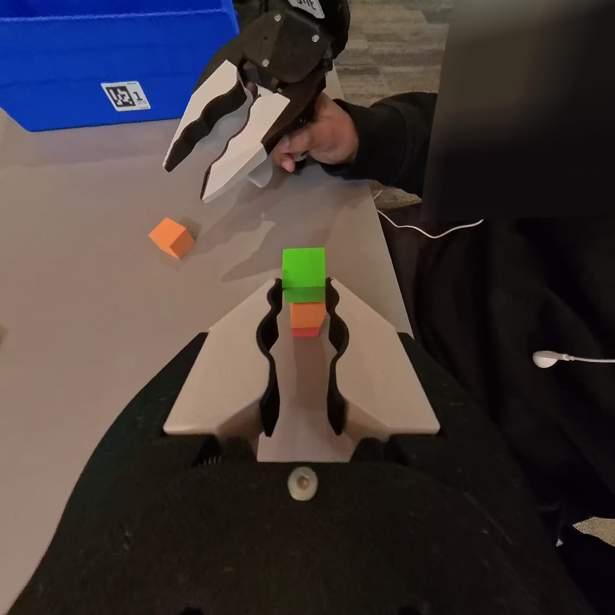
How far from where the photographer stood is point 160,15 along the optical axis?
247mm

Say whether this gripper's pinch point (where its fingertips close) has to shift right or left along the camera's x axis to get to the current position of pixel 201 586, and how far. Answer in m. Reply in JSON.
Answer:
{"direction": "left", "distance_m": 0.016}

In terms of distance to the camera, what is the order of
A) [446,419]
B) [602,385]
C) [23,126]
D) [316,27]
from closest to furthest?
[446,419]
[602,385]
[316,27]
[23,126]

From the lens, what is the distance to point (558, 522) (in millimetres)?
276

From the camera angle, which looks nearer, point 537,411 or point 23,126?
point 537,411

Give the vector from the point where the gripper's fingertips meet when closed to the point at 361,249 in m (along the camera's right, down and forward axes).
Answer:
(0.059, -0.049, 0.131)

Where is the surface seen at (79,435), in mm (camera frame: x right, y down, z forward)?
(-181, 102, 205)

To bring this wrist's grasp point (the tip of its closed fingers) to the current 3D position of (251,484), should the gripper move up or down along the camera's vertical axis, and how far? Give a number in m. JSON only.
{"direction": "down", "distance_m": 0.049}

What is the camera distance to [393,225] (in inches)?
15.07

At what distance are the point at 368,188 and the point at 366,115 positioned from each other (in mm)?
74

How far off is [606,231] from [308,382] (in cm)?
24.7

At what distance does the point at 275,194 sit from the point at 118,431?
0.964 feet

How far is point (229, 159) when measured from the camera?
0.201m

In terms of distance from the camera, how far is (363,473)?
5.2cm

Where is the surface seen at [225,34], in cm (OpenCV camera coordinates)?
(-8.7, -28.8, 27.2)

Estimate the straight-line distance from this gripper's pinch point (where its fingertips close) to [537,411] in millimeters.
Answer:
220

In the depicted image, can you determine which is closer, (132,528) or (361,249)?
(132,528)

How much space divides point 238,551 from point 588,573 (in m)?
0.384

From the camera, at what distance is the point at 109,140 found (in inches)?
12.78

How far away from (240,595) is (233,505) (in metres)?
0.012

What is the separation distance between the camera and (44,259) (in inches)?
10.21

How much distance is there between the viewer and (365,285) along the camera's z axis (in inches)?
10.54

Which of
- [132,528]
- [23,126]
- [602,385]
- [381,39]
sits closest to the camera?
[132,528]

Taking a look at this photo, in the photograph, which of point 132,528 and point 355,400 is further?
point 355,400

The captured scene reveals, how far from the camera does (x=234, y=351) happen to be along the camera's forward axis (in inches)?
3.41

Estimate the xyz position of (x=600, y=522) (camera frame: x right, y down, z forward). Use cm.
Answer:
(85.7, 63.0, 75.5)
